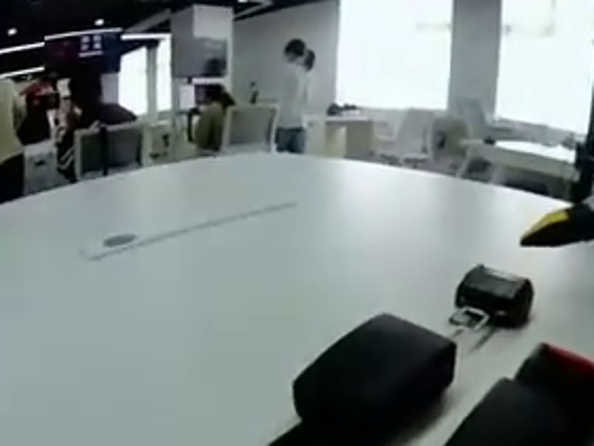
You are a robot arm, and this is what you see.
- The spot at (x=493, y=282) is less than 10 centimetres from camera, true? Reply YES or NO.
= NO.
- Depth check: which is nearer the camera, the spot at (x=552, y=430) or the spot at (x=149, y=339)?
= spot at (x=552, y=430)
- depth of the spot at (x=364, y=144)
Measure in centimeters.
= 430.7
- Which is closer to the camera if you compare the spot at (x=411, y=153) and the spot at (x=419, y=392)?
= spot at (x=419, y=392)
- Find the distance between the spot at (x=159, y=398) and the camera. Measure in centimeters.
= 22.2
- For the log: distance between the spot at (x=159, y=398) and the spot at (x=364, y=144)? Measure in centimeters.
= 423.7
- Length of the straight line joining the spot at (x=419, y=392) and the spot at (x=493, y=282)? Measure in centimeters.
= 15.1
